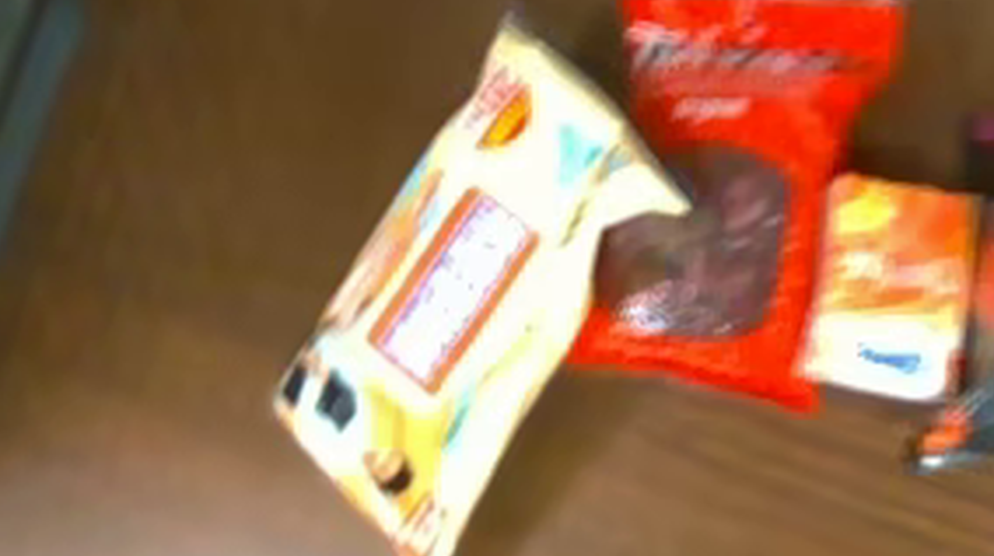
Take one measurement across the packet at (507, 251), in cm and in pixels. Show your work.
Real size ≈ 19.7 cm
Endpoints: (350, 498), (604, 100)
Size in the image = √((604 - 350)² + (498 - 100)²) = 472 px
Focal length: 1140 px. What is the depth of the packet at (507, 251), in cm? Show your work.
Depth = focal length · real size / size in the image = 1140 · 19.7 / 472 = 47.6 cm
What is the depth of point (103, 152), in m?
0.632
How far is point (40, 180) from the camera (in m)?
0.647
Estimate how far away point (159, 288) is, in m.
0.592
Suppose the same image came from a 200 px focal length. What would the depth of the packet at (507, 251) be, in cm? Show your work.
Depth = focal length · real size / size in the image = 200 · 19.7 / 472 = 8.3 cm
